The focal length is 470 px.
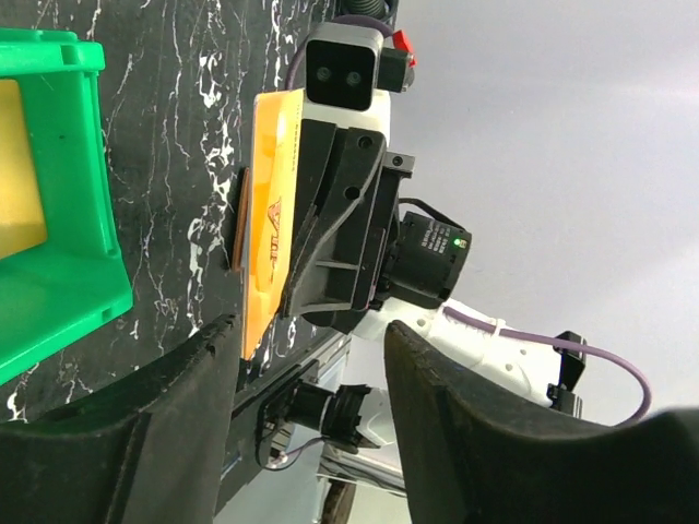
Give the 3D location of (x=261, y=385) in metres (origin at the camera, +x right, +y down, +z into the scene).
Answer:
(-0.116, 0.163, 0.612)

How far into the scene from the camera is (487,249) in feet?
2.866

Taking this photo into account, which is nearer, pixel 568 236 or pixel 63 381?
pixel 63 381

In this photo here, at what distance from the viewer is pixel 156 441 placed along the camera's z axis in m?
0.065

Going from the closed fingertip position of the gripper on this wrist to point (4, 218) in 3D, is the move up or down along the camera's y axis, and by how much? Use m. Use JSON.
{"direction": "up", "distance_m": 0.041}

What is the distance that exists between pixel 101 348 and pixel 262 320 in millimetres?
213

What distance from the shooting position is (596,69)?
785 mm

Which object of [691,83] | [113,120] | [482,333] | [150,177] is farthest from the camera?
[691,83]

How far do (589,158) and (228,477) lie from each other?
0.737m

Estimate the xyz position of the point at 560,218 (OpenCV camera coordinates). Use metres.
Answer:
(0.360, -0.074, 0.832)

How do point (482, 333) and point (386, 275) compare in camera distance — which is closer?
point (386, 275)

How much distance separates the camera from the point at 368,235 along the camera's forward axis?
0.894 feet

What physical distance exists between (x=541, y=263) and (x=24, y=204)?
0.798 metres

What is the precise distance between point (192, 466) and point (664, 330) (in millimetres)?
907

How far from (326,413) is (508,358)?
348 millimetres

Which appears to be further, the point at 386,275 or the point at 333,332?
the point at 333,332

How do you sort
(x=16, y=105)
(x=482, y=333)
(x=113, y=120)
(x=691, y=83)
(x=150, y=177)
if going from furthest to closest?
1. (x=691, y=83)
2. (x=482, y=333)
3. (x=150, y=177)
4. (x=113, y=120)
5. (x=16, y=105)

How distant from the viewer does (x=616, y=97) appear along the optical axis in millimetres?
783

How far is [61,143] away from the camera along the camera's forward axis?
227mm

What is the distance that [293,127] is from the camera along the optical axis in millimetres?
147

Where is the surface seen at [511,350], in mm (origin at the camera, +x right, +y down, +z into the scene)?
(141, 78, 422)

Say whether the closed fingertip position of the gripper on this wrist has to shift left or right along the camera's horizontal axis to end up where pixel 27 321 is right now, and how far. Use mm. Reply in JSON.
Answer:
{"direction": "left", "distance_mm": 124}

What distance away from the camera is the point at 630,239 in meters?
0.804

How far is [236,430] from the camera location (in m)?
0.562

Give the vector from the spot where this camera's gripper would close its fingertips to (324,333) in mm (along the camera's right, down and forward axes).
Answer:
(-32, 108, 689)

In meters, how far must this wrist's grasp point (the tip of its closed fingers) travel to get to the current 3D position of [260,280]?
0.023

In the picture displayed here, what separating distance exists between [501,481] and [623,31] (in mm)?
910
